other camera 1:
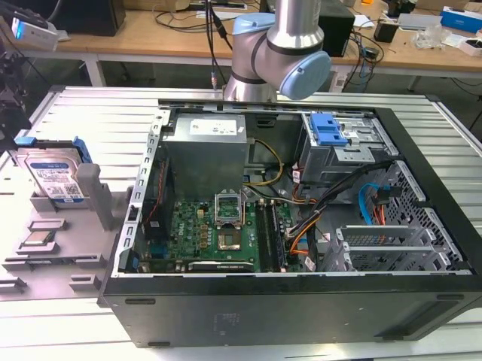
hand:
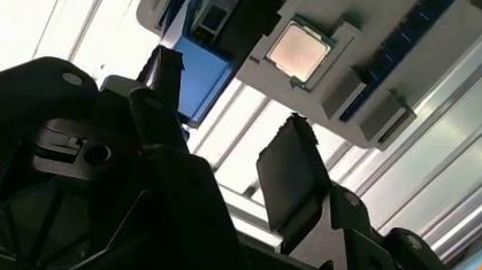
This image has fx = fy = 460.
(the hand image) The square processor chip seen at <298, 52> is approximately 0.03 m in width.
